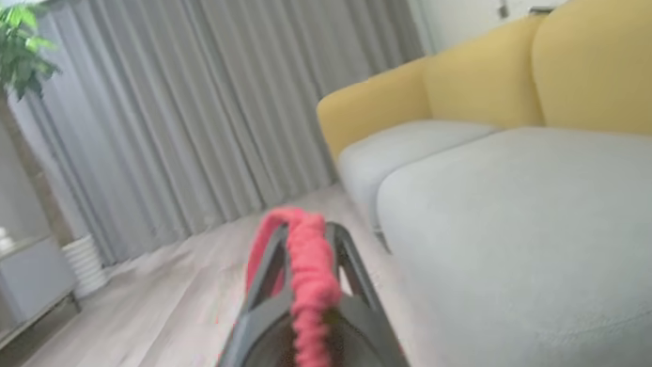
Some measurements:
From the lens, point column 27, row 69 is about 2.63 meters away.
From where the picture was taken, point column 651, row 146 is about 0.90 meters away.
When point column 123, row 312 and point column 167, row 213 are compared by camera distance, the farther is point column 167, row 213.
Relative to the camera, point column 133, row 52 sits at a depth of 3.40 meters.
